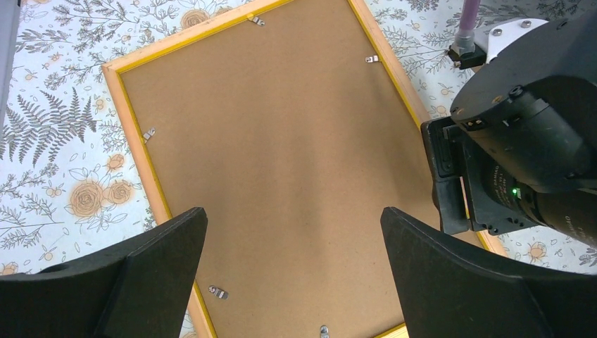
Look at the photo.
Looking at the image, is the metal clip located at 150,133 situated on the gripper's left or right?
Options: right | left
left
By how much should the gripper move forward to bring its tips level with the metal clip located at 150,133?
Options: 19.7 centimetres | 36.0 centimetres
19.7 centimetres
